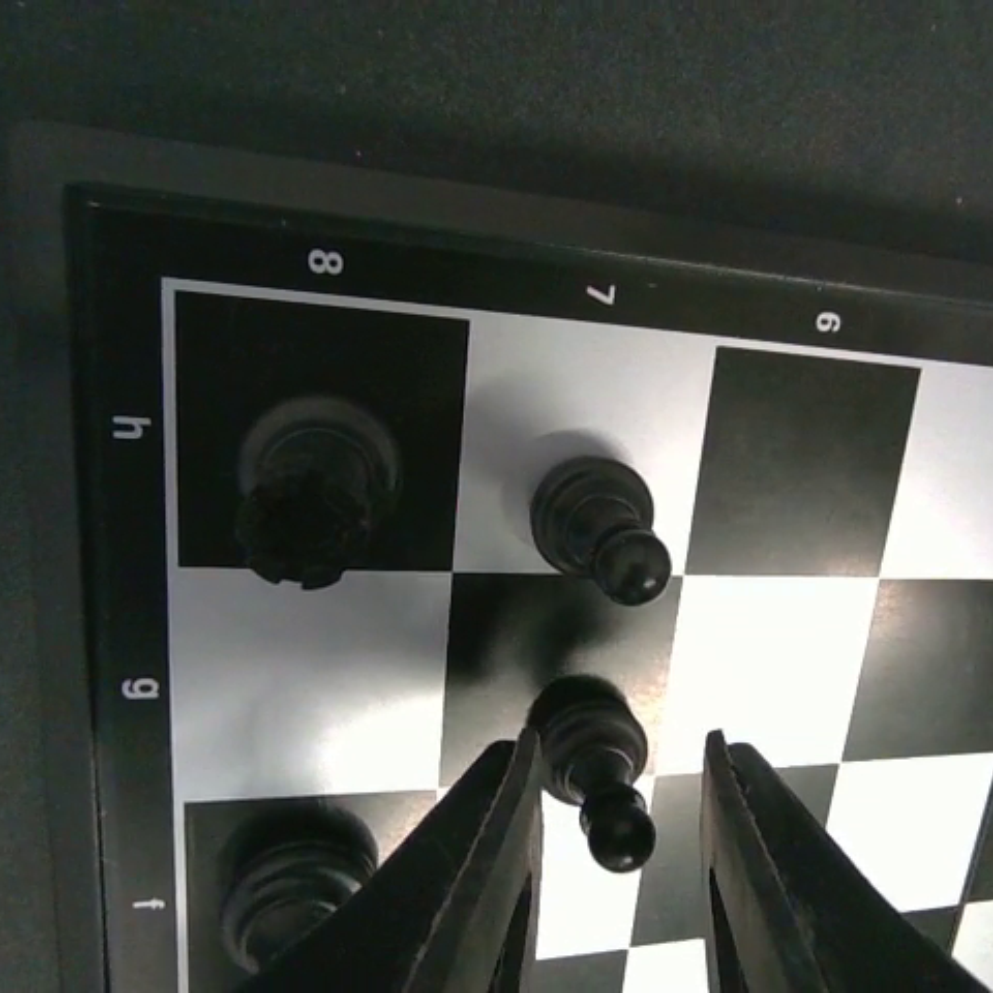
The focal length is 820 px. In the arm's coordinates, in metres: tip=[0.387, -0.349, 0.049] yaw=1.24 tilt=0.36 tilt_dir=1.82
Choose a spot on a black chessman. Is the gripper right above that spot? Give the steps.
Black chessman: pixel (590, 512)
Going straight down, the gripper lands at: (618, 773)
Gap right in the image ≈ -0.002 m
Gap up in the image ≈ 0.031 m
Image right, in the arm's axes = (cos(yaw), sin(yaw)) = (cos(1.24), sin(1.24)) = (0.325, 0.946)
Image up, in the arm's axes = (-sin(yaw), cos(yaw)) = (-0.946, 0.325)
Move = gap right × image right + gap up × image up = -0.002 × (0.325, 0.946) + 0.031 × (-0.946, 0.325) = (-0.030, 0.008) m
Target = tip + move = (0.387, -0.349) + (-0.030, 0.008) = (0.357, -0.341) m
Length of the move = √((-0.030)² + 0.008²) = 0.031 m
Lined up (within 0.02 m)? 0.031 ≥ 0.02, so no
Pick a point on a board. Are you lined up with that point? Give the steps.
Board: pixel (969, 532)
Going straight down, the gripper lands at: (618, 773)
Gap right in the image ≈ 0.061 m
Gap up in the image ≈ 0.021 m
Image right, in the arm's axes = (cos(yaw), sin(yaw)) = (cos(1.24), sin(1.24)) = (0.325, 0.946)
Image up, in the arm's axes = (-sin(yaw), cos(yaw)) = (-0.946, 0.325)
Move = gap right × image right + gap up × image up = 0.061 × (0.325, 0.946) + 0.021 × (-0.946, 0.325) = (0.000, 0.065) m
Target = tip + move = (0.387, -0.349) + (0.000, 0.065) = (0.387, -0.284) m
Length of the move = √(0.000² + 0.065²) = 0.065 m
Lined up (within 0.02 m)? 0.065 ≥ 0.02, so no
